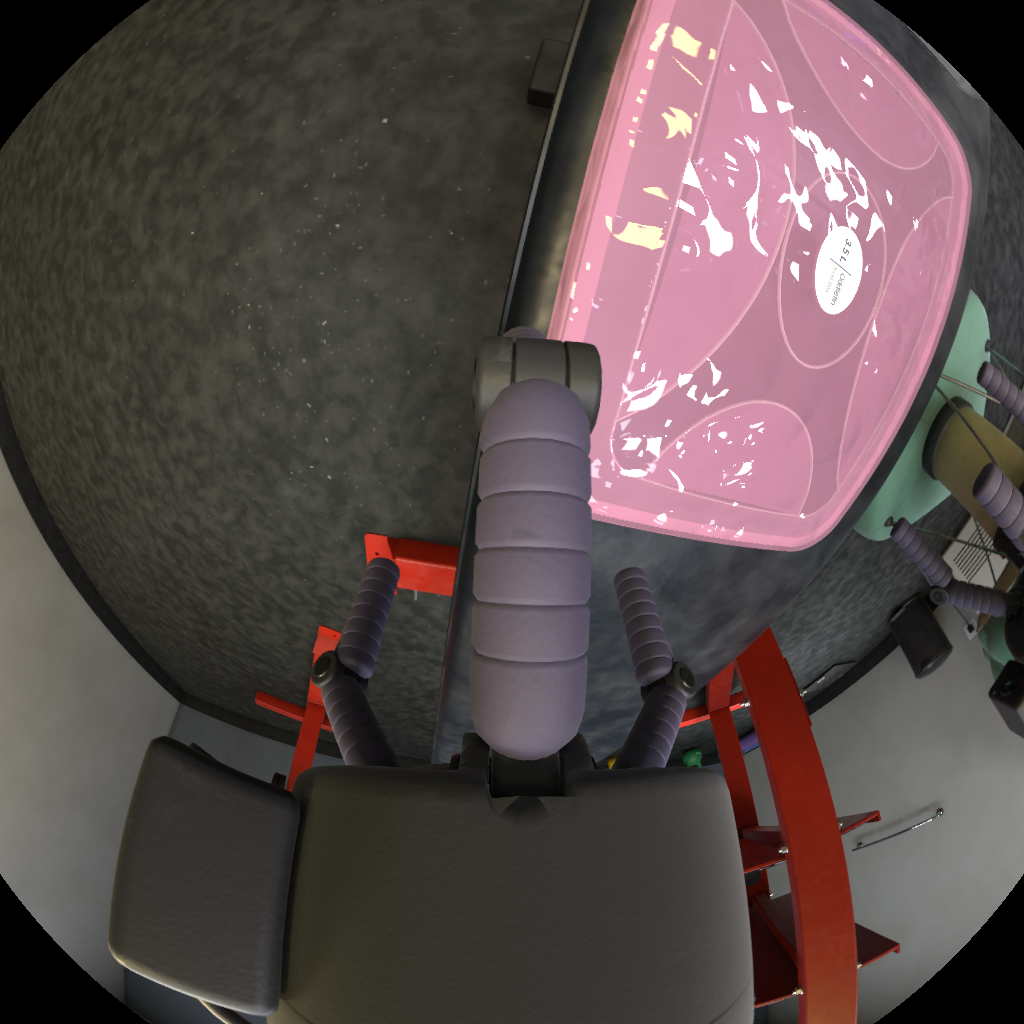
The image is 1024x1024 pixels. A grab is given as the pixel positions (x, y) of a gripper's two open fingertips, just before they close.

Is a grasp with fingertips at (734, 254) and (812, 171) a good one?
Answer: No

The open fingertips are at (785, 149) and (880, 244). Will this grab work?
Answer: No

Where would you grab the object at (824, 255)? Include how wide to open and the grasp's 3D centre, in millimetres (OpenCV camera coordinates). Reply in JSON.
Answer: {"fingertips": [[784, 311], [849, 223]], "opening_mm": 55, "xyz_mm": [116, -93, 86]}

